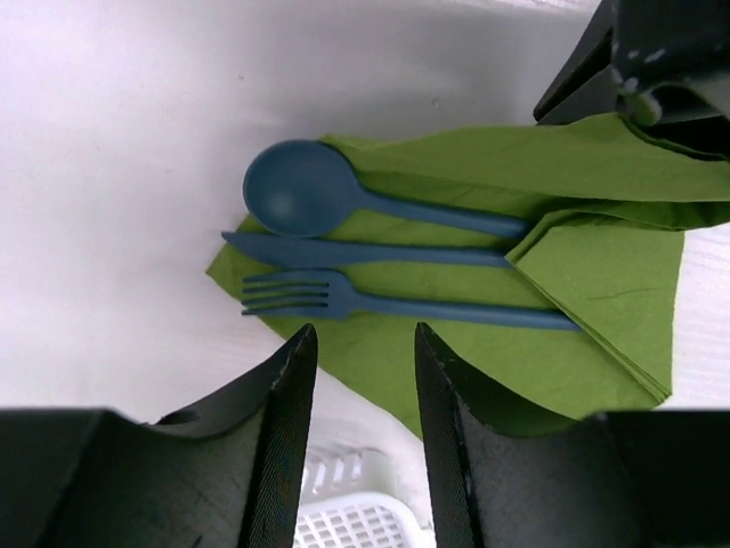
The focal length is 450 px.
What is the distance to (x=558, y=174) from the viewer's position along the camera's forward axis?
0.141m

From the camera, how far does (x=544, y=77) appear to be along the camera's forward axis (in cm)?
16.3

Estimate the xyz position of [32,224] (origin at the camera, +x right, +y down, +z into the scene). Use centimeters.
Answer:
(-15.1, -2.0, 19.9)

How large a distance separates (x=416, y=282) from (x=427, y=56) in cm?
8.7

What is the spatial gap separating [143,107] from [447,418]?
0.169 metres

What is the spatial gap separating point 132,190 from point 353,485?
162 millimetres

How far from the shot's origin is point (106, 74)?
17.6cm

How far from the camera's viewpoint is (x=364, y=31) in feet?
0.529

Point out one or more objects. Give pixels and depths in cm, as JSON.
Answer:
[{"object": "fork", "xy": [342, 299], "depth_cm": 19.2}, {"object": "knife", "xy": [365, 251], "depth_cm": 18.7}, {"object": "spoon", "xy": [302, 188], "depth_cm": 17.5}]

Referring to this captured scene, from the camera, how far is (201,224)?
0.190m

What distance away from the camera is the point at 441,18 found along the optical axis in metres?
0.159

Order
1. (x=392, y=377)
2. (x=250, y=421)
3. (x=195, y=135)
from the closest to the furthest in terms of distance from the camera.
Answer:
(x=250, y=421)
(x=195, y=135)
(x=392, y=377)

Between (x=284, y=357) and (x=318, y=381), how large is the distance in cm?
10.4

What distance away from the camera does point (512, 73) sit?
0.534 feet

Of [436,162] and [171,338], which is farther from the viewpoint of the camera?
[171,338]

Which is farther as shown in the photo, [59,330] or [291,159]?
[59,330]

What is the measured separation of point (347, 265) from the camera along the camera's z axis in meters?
0.190

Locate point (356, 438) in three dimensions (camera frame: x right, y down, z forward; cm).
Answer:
(-0.7, 8.1, 21.7)
